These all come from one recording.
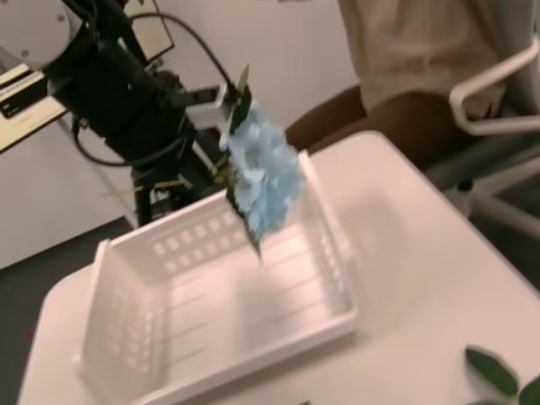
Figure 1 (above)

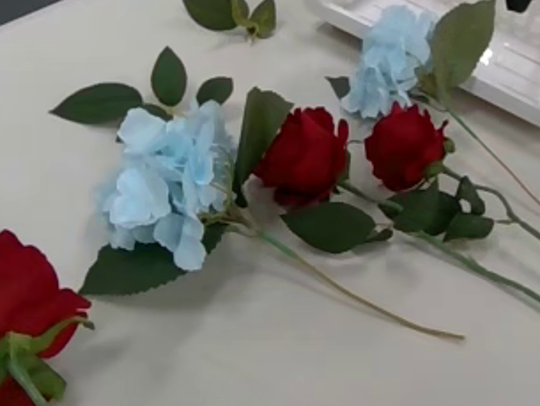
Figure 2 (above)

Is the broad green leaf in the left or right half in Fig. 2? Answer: Left
